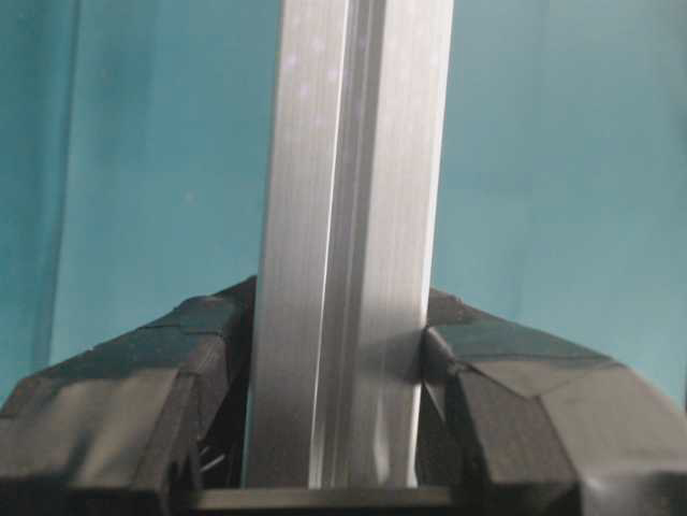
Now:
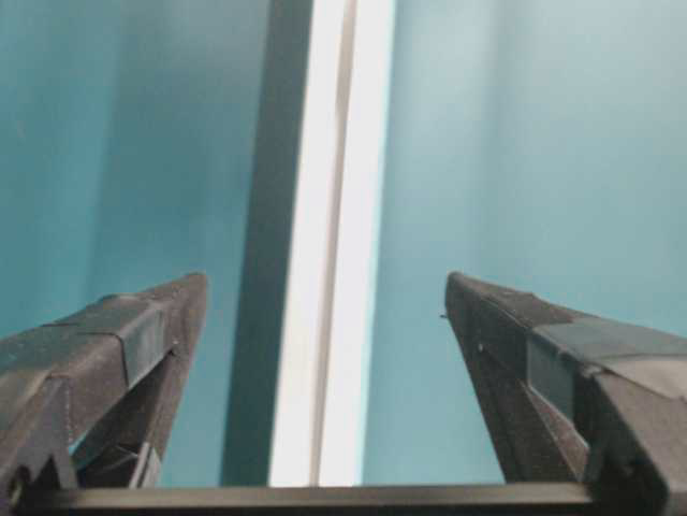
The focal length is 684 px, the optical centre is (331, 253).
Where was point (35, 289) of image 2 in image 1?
[124, 191]
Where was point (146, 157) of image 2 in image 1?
[191, 103]
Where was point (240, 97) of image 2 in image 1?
[254, 60]
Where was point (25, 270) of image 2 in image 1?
[117, 179]
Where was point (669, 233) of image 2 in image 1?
[540, 162]
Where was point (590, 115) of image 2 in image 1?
[497, 75]
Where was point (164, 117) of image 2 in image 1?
[202, 74]
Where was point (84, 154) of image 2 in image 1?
[150, 100]
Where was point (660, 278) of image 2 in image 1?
[529, 192]
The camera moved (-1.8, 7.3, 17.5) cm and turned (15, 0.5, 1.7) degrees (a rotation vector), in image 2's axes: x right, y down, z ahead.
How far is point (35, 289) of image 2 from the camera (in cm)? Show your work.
Match in image 1: (124, 191)
Lens distortion: small
Corrected for the turn = (124, 191) rotated by (-15, -0.5, -1.7) degrees = (116, 378)
Disparity in y = 378 - 289 = 89 px
Pixels from centre = 378 - 253 = 125 px
Depth = (focal length · move down - pixels from centre · move ahead) / disparity = (684 · 7.3 - 125 · 17.5) / 89 = (4993.2 - 2187.5) / 89 = 2805.7 / 89 = 31.5 cm
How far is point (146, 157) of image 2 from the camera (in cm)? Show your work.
Match in image 1: (191, 103)
Lens distortion: small
Corrected for the turn = (191, 103) rotated by (-15, -0.5, -1.7) degrees = (186, 289)
Disparity in y = 289 - 157 = 132 px
Pixels from centre = 289 - 253 = 36 px
Depth = (focal length · move down - pixels from centre · move ahead) / disparity = (684 · 7.3 - 36 · 17.5) / 132 = (4993.2 - 630) / 132 = 4363.2 / 132 = 33.1 cm
